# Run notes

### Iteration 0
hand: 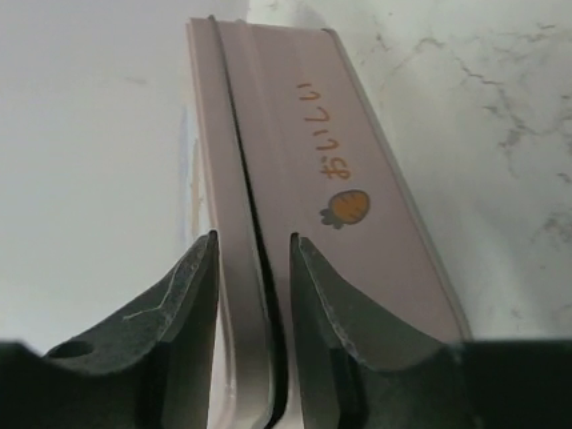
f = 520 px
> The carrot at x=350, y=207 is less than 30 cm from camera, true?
yes

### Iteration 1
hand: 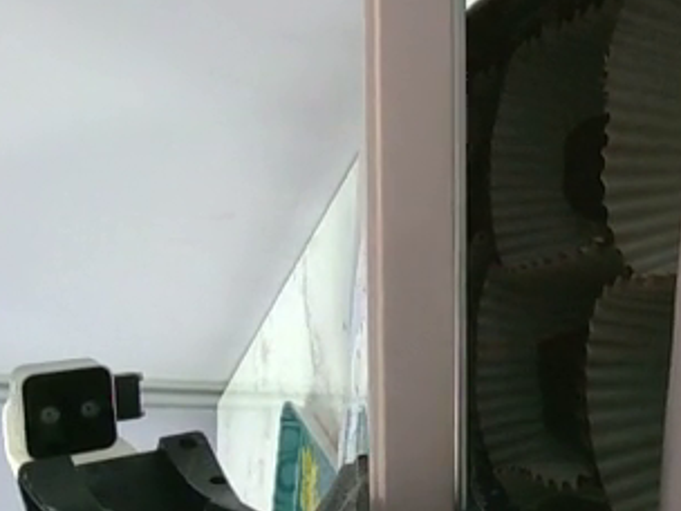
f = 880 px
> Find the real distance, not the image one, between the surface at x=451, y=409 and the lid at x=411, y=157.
3.1 cm
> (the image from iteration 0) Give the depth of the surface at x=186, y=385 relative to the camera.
8.2 cm
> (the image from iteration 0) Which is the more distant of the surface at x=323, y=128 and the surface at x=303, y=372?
the surface at x=323, y=128
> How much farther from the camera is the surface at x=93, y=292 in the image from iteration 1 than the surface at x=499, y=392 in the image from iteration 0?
76.8 cm
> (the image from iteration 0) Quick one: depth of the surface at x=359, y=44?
22.4 cm
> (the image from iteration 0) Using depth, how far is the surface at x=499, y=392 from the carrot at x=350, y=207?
14.8 cm
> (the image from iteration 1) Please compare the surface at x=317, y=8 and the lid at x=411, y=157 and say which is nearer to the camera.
the lid at x=411, y=157
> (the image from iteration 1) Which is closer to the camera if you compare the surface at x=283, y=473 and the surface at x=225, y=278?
the surface at x=283, y=473
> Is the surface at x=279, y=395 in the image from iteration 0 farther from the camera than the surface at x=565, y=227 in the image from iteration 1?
no
